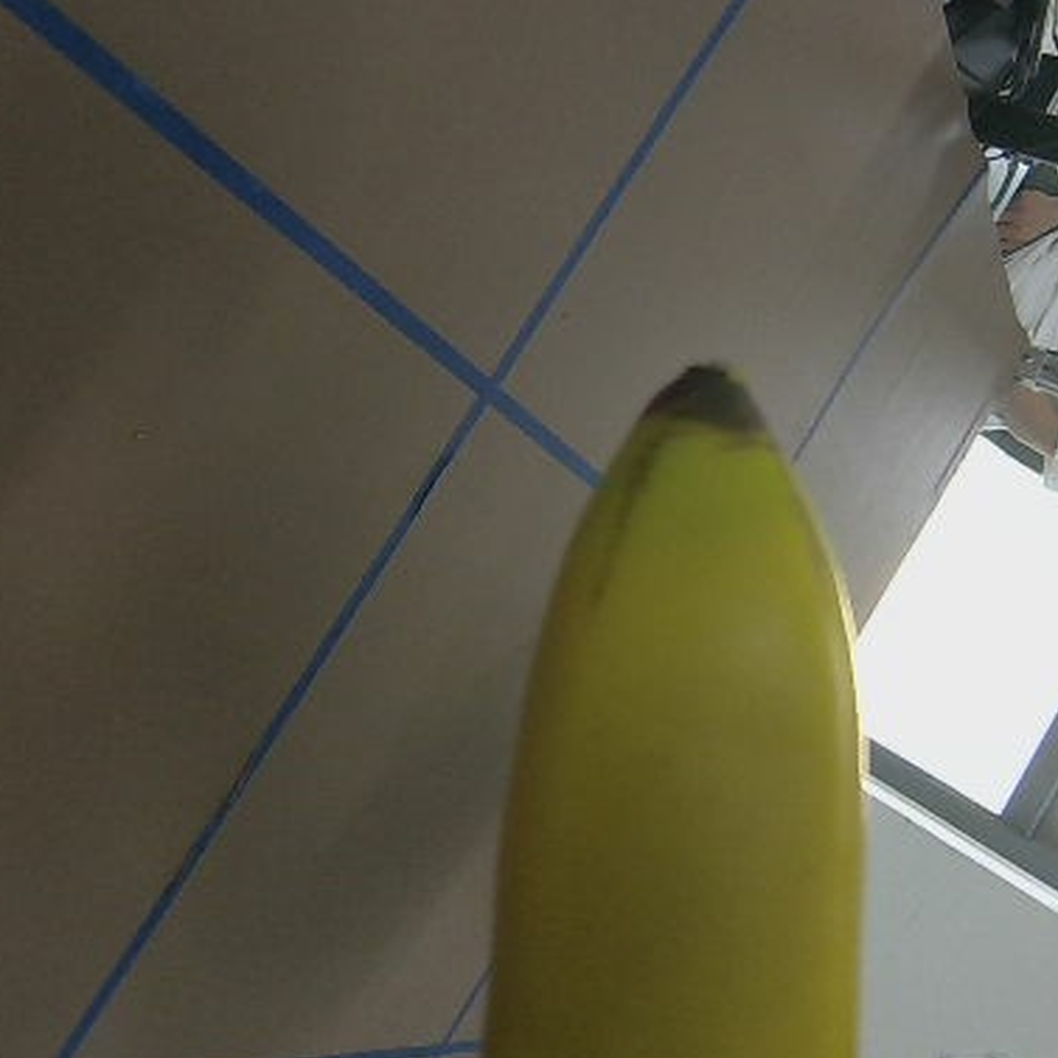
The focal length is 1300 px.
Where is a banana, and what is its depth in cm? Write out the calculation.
Position in the image: (683, 860)
Opposite edges: (523, 716), (860, 730)
Size in pixels = √((860 − 523)² + (730 − 716)²) = 337 px
Real size ≈ 3.1 cm
Distance from the camera = focal length × real size ÷ size in pixels = 1300 × 3.1 ÷ 337 = 12.0 cm
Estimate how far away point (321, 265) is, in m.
0.535
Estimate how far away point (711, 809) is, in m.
0.110
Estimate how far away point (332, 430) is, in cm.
58.3
